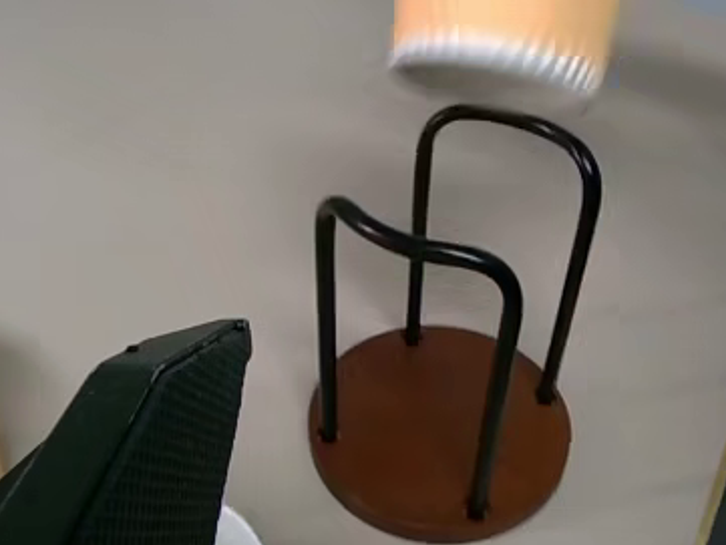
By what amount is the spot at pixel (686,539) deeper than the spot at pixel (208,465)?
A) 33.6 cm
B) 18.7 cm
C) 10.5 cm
B)
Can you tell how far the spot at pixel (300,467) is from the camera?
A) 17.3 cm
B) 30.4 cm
B)
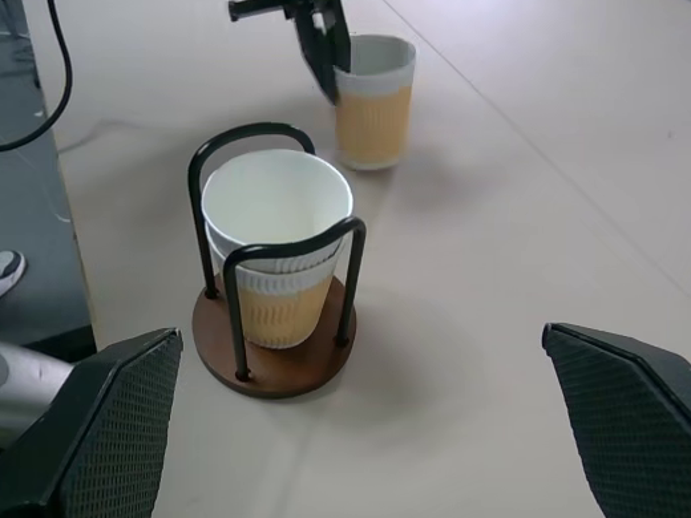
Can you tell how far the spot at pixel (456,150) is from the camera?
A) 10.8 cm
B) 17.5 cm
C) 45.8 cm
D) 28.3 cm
C)
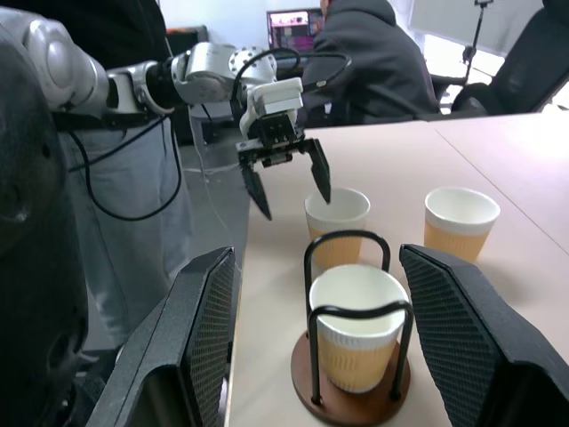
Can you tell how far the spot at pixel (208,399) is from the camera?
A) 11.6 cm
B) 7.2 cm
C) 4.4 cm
B)
